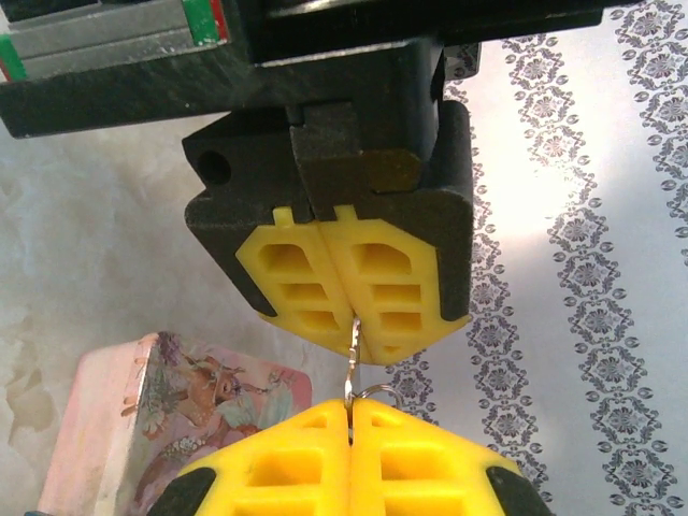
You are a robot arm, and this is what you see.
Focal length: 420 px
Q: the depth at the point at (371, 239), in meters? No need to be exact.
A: 0.07m
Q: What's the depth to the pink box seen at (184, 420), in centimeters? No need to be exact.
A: 27cm
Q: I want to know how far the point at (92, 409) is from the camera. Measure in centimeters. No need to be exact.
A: 27cm
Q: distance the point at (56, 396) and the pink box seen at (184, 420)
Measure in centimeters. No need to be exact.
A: 10cm
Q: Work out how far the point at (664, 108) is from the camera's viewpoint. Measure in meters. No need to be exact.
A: 0.52m
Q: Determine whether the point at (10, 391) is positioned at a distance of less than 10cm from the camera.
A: No
